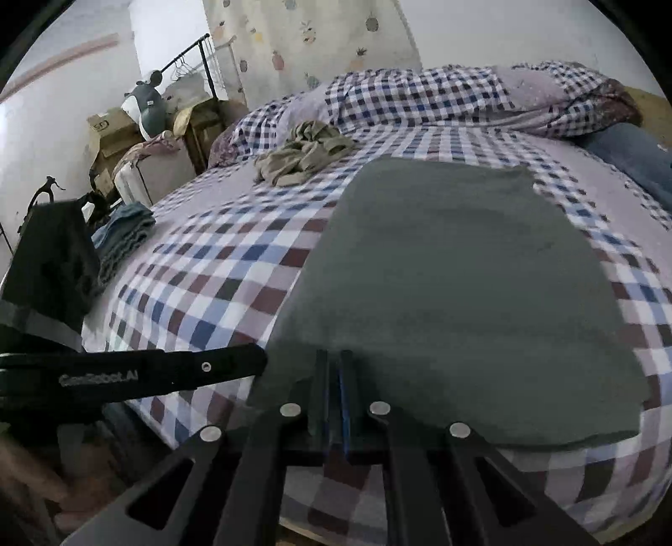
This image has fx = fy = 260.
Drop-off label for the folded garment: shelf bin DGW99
> So how far is the crumpled beige garment seen at column 303, row 153 from the grey-green garment seen at column 454, row 286? Reply in plain English.
They're about 48.3 centimeters apart.
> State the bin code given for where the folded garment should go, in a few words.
Shelf bin DGW99
> I want to know how far the grey-green garment seen at column 454, row 286 is from the camera. Reply in plain English.
It's 14.1 centimeters away.
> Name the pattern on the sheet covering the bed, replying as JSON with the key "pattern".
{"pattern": "checked"}
> Calculate the distance from the spot at pixel column 414, row 208 to the bunched checked duvet seen at column 420, row 97. Reply in plain English.
I get 75.9 centimeters.
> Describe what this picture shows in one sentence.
A black gripper reaches toward a grey-green cloth item lying on a bed, with more bedding and a crumpled cloth behind it and boxes in the background.
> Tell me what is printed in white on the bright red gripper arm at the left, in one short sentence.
The arm is black, not red, and the white print on it reads "GenRobot.AI".
